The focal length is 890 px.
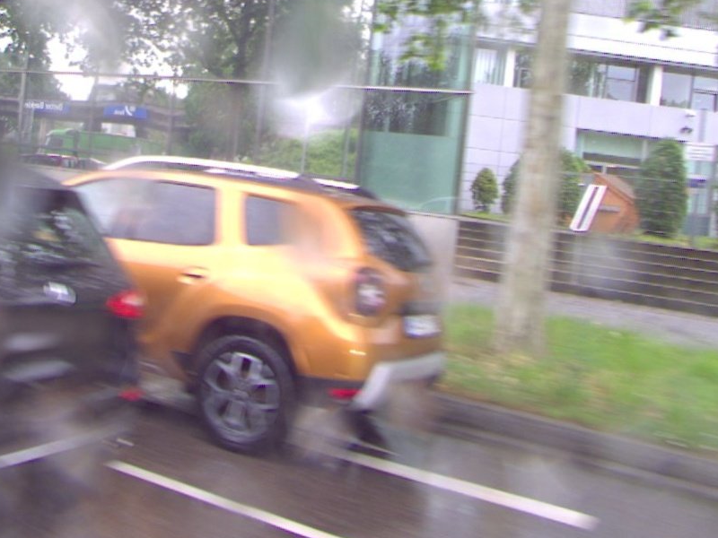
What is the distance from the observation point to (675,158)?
75.7 ft

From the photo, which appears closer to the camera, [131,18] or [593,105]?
[131,18]

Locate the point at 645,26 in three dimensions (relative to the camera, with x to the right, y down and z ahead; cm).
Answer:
(349, -289, 1127)

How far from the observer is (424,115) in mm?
20431

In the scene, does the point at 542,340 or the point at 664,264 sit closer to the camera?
the point at 542,340

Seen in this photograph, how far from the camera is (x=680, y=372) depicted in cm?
986

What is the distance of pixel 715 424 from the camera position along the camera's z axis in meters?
7.34

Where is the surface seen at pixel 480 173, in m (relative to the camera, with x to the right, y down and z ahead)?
(4.61, -3.61, 35.04)

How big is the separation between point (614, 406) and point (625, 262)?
34.9ft

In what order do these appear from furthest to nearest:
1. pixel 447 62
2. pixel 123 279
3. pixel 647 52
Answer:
pixel 647 52 → pixel 447 62 → pixel 123 279

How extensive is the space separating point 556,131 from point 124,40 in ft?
90.3

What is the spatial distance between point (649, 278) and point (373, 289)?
43.9 feet

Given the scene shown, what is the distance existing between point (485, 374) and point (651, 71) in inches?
1622

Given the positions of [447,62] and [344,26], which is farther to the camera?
[344,26]

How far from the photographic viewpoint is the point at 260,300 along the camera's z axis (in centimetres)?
526

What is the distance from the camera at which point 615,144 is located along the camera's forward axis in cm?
3910

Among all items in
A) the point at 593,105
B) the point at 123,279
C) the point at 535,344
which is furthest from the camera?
the point at 593,105

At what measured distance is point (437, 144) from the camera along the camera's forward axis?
61.1 ft

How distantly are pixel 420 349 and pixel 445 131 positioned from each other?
13460mm

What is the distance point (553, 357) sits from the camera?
9104 millimetres

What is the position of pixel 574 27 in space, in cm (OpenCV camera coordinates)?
(205, -225, 873)

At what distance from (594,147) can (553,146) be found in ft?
103

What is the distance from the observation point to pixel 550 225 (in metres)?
8.91
